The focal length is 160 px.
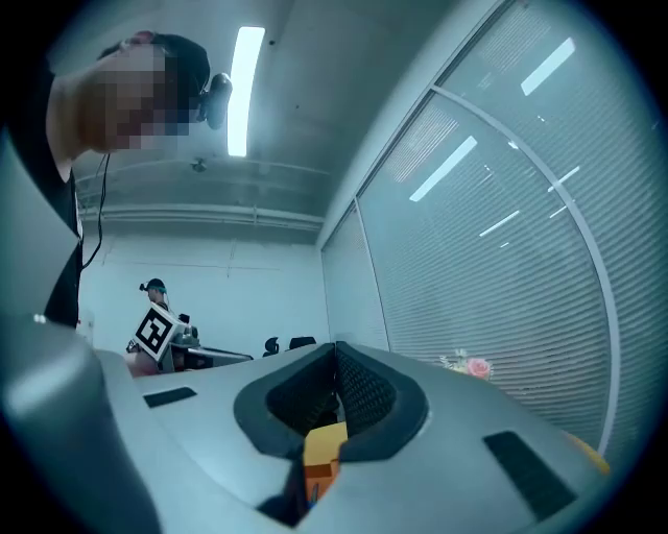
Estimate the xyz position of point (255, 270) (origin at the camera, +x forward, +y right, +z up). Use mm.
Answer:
(2174, -1166, -60)

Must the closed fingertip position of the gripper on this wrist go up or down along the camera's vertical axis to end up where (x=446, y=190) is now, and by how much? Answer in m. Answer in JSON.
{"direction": "up", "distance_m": 0.438}

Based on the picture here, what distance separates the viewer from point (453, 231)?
24.86 inches

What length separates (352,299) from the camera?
148.2 cm

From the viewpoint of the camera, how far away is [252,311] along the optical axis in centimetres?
193.7

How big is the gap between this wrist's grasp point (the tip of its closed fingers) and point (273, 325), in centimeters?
214.8

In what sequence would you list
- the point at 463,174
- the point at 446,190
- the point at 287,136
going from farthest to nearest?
the point at 287,136
the point at 446,190
the point at 463,174

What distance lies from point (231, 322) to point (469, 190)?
2.553 m

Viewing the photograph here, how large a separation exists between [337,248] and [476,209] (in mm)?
1462

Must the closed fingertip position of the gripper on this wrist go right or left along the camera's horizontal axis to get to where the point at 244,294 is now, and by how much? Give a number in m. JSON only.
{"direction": "left", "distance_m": 1.230}

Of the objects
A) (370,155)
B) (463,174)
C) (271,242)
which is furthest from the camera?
(271,242)

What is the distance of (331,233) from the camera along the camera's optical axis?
6.594ft

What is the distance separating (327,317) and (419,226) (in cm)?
167.5

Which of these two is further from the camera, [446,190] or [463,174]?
[446,190]

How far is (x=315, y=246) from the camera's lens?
270.7 centimetres

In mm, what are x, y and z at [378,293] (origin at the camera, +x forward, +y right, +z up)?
(1112, 317, -196)

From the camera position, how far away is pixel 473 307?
529 millimetres

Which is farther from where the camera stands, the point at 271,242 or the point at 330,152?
the point at 271,242

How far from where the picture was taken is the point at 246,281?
2069 mm

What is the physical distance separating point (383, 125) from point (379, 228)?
928 millimetres

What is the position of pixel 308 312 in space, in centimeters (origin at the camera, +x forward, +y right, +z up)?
(218.5, -37.3, -65.5)

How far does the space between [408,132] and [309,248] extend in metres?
2.126

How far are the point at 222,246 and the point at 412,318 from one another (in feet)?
8.495

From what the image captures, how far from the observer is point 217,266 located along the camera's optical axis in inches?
78.19

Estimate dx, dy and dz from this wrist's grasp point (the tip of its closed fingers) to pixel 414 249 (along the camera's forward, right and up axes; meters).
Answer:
(0.747, 0.471, 0.150)

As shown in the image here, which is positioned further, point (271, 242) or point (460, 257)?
point (271, 242)

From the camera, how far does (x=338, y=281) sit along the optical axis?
178.2 cm
